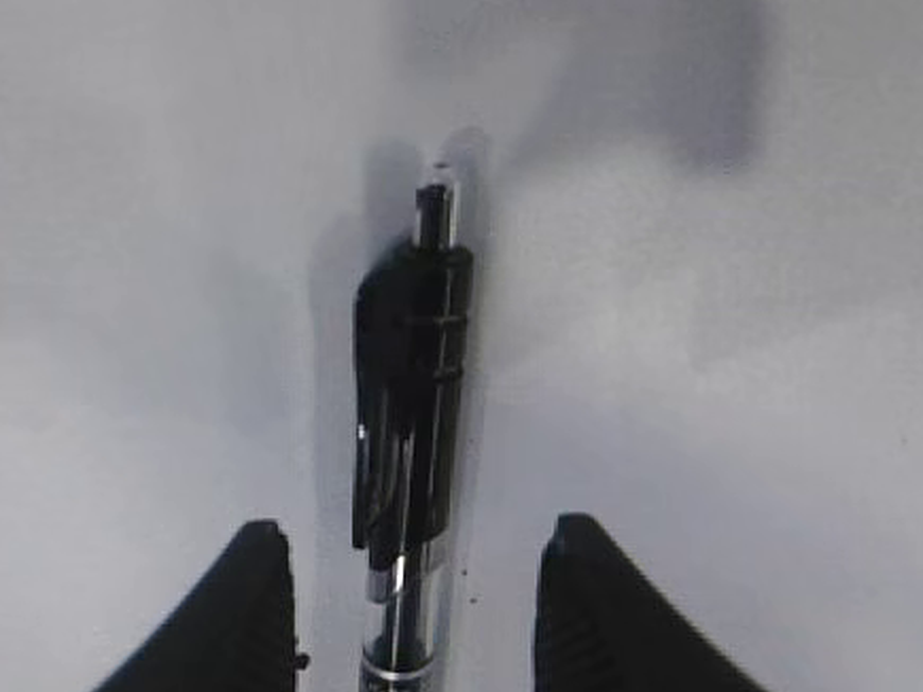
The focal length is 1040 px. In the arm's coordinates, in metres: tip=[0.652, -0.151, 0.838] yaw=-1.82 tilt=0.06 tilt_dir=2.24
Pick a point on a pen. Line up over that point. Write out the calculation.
Pen: at (412, 296)
Going straight down, the gripper lands at: (413, 423)
Gap right in the image: about -0.001 m
Gap up in the image: about 0.018 m
Image right, in the arm's axes = (cos(yaw), sin(yaw)) = (cos(-1.82), sin(-1.82)) = (-0.247, -0.969)
Image up, in the arm's axes = (-sin(yaw), cos(yaw)) = (0.969, -0.247)
Move = gap right * image right + gap up * image up = -0.001 * (-0.247, -0.969) + 0.018 * (0.969, -0.247) = (0.018, -0.003) m
Goal = tip + move = (0.652, -0.151) + (0.018, -0.003) = (0.670, -0.154) m
Length of the move = sqrt(0.018^2 + (-0.003)^2) = 0.018 m
Lined up already (within 0.02 m)? 0.018 < 0.02, so yes
